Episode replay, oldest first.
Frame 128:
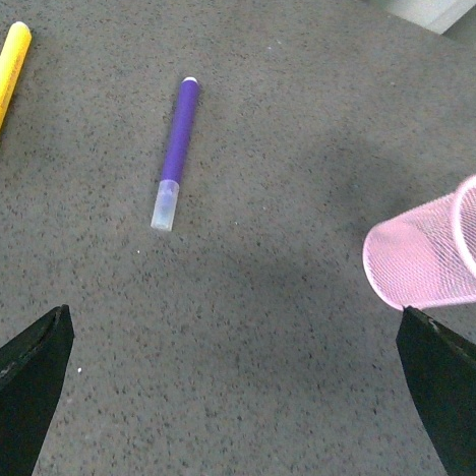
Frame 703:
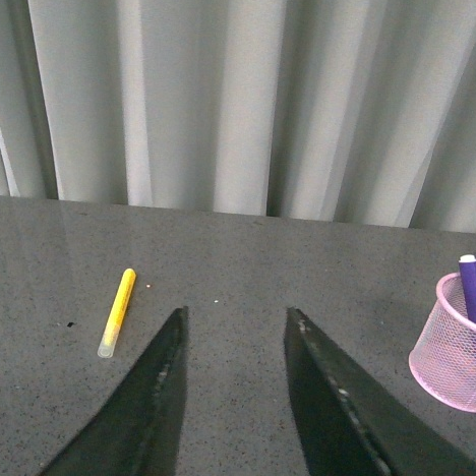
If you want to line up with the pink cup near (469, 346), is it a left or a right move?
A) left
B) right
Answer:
B)
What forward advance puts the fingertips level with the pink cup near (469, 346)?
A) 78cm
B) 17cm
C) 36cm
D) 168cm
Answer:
B)
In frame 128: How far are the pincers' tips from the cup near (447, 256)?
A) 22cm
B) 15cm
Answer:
A)
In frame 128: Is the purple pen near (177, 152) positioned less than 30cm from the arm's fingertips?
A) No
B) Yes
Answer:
B)
